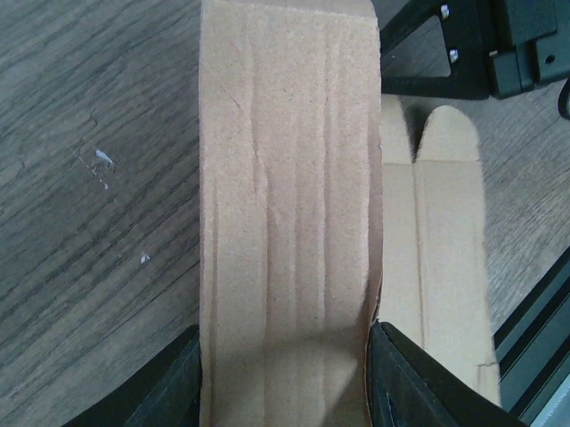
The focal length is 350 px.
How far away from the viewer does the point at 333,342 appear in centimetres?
8.5

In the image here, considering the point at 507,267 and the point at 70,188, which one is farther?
the point at 507,267

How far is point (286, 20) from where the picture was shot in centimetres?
8.2

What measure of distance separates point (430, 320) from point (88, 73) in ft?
0.83

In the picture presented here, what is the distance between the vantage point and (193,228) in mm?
210

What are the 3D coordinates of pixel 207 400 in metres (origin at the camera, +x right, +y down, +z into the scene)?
(-0.019, 0.043, 0.080)

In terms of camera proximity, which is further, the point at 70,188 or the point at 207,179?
the point at 70,188

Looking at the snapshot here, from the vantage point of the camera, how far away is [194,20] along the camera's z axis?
21.9 cm

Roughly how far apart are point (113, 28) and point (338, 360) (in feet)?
0.74

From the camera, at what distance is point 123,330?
198mm

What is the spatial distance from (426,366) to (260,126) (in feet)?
0.20

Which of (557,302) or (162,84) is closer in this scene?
(162,84)

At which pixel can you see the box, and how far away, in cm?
(289, 178), 8.3 cm

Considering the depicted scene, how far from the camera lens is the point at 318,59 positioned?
8.4 cm

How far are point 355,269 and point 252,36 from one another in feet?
0.20

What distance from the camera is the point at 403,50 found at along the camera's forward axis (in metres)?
0.25

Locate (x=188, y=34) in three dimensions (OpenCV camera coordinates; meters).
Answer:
(-0.063, -0.115, 0.218)

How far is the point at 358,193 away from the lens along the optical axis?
8.6cm
